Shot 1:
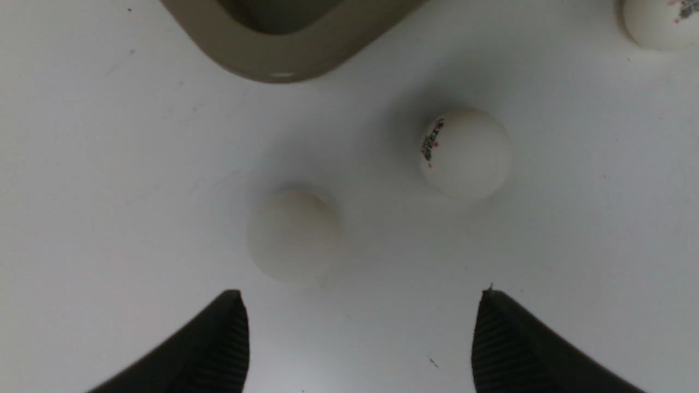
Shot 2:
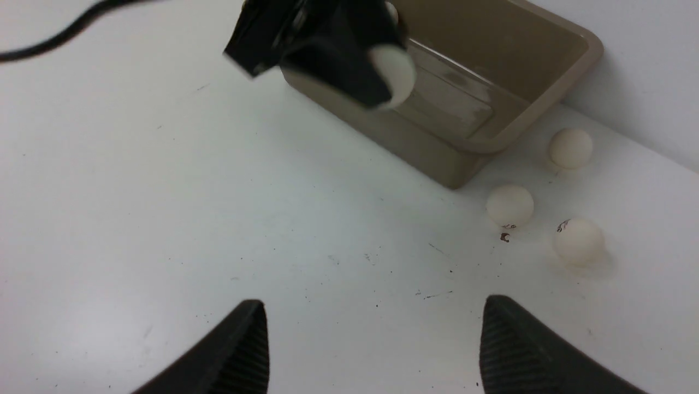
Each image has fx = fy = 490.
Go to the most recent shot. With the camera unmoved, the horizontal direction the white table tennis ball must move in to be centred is left.
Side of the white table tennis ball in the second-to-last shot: right.
